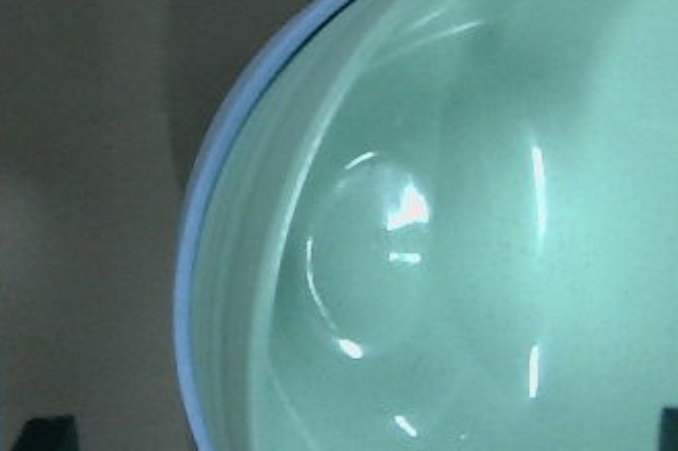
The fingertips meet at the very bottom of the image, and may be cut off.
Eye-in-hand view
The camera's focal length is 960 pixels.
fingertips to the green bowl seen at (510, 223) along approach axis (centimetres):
10.6
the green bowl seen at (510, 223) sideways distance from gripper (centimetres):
right by 4.8
